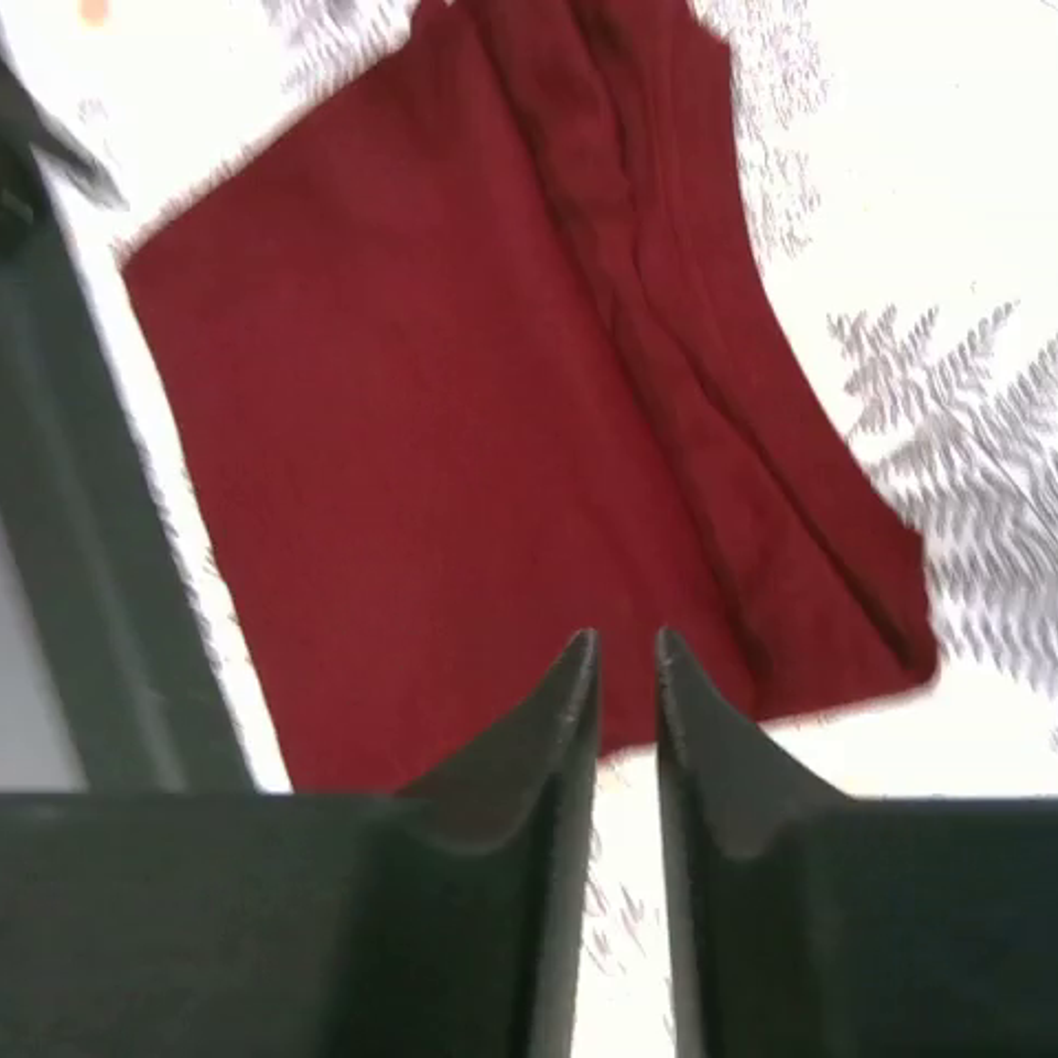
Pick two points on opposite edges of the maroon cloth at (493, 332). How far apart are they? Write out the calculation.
Physical size: about 24.3 cm
Edges: (397, 53), (633, 740)
Apparent size = sqrt((633 - 397)^2 + (740 - 53)^2) = 726 px
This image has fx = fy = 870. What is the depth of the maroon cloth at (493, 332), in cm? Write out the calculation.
Distance from the camera = focal length * physical size / apparent size = 870 * 24.3 / 726 = 29.1 cm
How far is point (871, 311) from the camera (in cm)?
25.2
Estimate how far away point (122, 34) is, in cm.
37.4
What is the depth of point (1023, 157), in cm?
23.2
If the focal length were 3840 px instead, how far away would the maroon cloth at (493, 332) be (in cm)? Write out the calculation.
Distance from the camera = focal length * physical size / apparent size = 3840 * 24.3 / 726 = 128.5 cm
